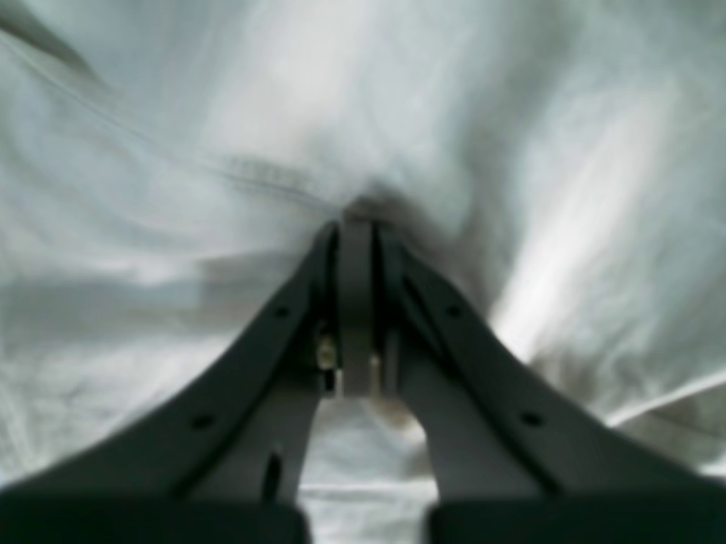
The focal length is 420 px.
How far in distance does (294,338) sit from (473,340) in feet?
0.109

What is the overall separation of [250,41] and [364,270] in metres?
0.068

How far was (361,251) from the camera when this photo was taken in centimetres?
9.9

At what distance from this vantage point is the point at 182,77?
4.44 inches

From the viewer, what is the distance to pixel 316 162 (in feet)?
0.373

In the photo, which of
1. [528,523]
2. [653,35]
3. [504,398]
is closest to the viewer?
[528,523]

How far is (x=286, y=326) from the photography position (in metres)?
0.080

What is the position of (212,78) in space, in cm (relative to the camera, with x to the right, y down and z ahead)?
(-4.1, -5.2, 11.3)

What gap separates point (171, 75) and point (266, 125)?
30mm

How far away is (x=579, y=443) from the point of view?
54mm

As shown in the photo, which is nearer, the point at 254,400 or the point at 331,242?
the point at 254,400

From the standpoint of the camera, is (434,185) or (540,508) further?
(434,185)

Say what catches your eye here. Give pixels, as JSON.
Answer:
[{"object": "wrinkled t-shirt", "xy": [187, 150]}]

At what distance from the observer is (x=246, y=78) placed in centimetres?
11.1

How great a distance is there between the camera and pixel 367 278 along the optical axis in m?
0.094

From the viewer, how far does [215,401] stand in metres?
0.063

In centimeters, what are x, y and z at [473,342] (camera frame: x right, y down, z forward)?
(2.0, 1.3, 7.5)

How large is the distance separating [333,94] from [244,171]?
0.106 feet
